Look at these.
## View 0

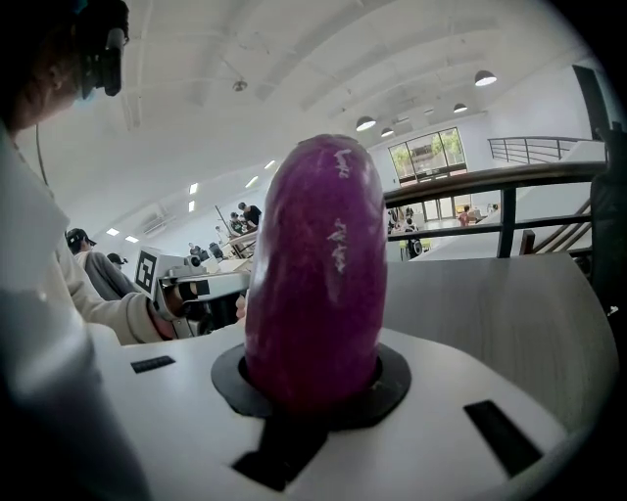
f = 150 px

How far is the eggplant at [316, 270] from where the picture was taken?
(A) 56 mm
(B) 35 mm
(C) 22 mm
(A) 56 mm
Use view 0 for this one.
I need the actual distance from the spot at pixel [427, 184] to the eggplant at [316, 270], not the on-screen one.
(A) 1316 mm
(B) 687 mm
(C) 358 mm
(B) 687 mm
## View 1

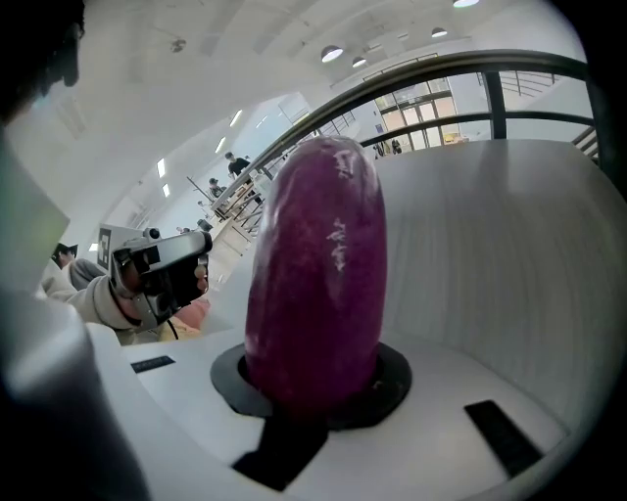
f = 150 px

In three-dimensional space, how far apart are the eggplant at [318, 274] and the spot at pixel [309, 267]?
4 mm
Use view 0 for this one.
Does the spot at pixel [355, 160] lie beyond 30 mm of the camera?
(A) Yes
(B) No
(A) Yes
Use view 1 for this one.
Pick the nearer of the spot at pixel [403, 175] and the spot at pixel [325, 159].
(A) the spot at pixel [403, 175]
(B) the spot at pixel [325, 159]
(B) the spot at pixel [325, 159]
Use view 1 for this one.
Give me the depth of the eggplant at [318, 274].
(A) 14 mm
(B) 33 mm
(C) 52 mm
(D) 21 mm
(C) 52 mm
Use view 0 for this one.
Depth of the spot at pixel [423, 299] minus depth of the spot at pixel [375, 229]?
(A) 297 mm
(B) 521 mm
(A) 297 mm
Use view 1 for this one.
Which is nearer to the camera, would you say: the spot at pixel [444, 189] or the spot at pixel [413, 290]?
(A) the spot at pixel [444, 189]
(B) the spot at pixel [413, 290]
(B) the spot at pixel [413, 290]
